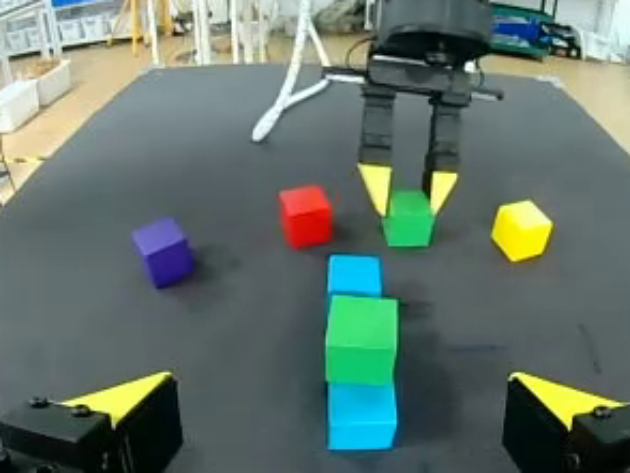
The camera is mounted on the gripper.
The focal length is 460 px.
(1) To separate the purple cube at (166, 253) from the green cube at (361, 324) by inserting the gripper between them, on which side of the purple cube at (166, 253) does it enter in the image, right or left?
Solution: right
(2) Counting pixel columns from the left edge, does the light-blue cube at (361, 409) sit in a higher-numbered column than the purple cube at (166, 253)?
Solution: yes
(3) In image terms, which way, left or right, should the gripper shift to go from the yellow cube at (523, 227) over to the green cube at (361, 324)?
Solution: left
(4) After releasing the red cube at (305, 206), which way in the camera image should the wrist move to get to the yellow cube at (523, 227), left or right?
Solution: right
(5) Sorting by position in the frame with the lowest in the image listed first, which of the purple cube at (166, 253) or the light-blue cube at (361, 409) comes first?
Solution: the light-blue cube
